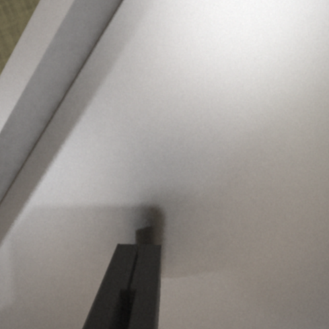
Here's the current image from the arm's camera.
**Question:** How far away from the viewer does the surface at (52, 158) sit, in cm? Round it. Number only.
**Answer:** 9

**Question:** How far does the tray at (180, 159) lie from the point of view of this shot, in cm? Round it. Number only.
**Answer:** 8

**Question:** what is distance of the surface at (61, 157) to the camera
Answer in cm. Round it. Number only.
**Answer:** 8

